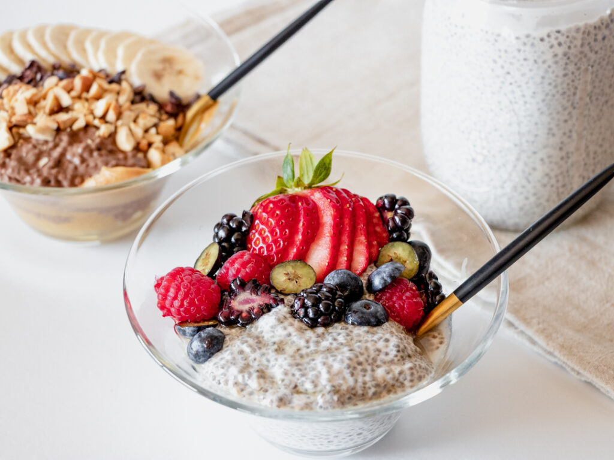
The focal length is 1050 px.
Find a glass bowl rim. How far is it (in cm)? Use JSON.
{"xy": [337, 412], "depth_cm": 31.2}
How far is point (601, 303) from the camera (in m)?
0.407
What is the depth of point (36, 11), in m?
0.515
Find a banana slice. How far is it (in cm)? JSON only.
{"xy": [167, 72], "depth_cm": 48.2}
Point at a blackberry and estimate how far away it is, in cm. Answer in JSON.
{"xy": [246, 302], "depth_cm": 35.0}
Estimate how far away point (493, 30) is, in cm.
38.5
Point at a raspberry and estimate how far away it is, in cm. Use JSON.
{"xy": [187, 295], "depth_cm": 34.8}
